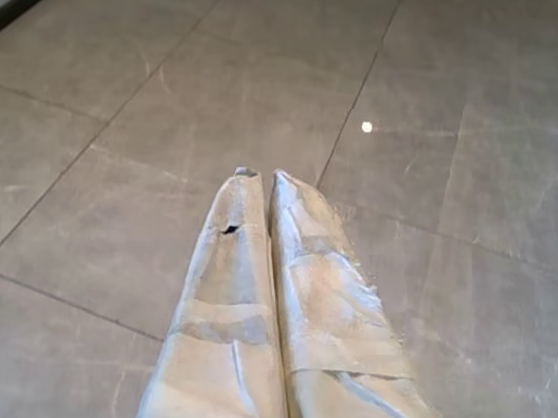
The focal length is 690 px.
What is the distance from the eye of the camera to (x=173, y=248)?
112.0cm

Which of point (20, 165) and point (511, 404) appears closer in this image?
point (511, 404)

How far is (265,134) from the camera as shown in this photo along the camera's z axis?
1.393 meters

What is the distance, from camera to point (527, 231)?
1.308 metres

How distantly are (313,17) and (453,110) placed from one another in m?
0.454

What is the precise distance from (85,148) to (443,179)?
0.690 meters

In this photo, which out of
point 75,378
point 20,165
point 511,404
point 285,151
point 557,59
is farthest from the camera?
point 557,59

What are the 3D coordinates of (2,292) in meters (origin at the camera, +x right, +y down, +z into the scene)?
(-0.418, 0.127, 0.992)

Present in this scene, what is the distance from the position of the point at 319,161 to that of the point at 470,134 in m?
0.363

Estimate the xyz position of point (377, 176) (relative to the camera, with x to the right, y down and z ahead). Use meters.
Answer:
(0.183, -0.061, 1.355)

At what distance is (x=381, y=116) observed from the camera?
1504mm

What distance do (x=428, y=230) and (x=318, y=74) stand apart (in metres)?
0.501

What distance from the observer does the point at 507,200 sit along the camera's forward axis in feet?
4.484

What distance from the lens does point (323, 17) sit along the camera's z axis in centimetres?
179.1

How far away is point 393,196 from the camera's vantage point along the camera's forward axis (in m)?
1.319

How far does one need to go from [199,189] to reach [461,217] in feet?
1.582

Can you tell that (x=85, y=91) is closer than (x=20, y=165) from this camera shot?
No

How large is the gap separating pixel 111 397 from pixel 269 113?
73.5 centimetres

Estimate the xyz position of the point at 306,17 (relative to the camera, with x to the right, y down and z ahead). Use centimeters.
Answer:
(6.2, -48.4, 177.7)

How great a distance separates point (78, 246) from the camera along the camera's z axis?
3.568ft

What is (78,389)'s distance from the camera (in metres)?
0.900

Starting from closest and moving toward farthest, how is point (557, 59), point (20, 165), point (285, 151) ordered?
point (20, 165), point (285, 151), point (557, 59)

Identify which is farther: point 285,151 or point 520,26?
point 520,26
